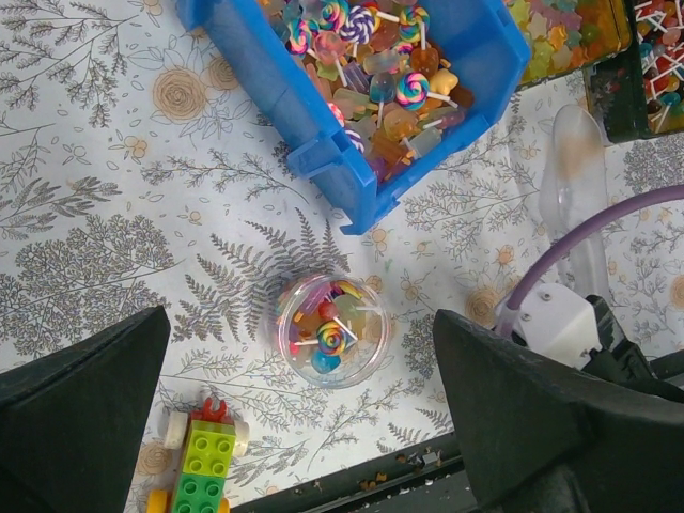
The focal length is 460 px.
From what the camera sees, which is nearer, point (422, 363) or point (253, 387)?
point (253, 387)

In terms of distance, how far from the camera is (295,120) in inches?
12.50

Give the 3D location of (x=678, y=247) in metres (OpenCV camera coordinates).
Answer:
(0.368, -0.010, 0.533)

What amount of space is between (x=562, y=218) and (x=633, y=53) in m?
0.154

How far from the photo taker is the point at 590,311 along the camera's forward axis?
0.321 metres

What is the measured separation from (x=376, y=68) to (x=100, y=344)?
0.313m

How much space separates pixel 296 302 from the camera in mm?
339

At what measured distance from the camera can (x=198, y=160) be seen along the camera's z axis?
0.350 meters

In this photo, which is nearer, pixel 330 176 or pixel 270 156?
pixel 330 176

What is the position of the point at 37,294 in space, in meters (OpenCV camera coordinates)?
(-0.221, 0.028, 0.314)

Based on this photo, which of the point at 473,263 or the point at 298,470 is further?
the point at 473,263

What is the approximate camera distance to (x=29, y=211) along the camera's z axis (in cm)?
31.0

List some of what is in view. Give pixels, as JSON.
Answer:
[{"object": "clear scoop", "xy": [575, 182]}]

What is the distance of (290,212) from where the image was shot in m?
0.377

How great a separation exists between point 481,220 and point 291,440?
0.263 meters

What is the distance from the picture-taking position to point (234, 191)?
1.183 ft

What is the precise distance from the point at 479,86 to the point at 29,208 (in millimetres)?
342

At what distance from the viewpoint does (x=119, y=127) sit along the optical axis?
0.329 meters
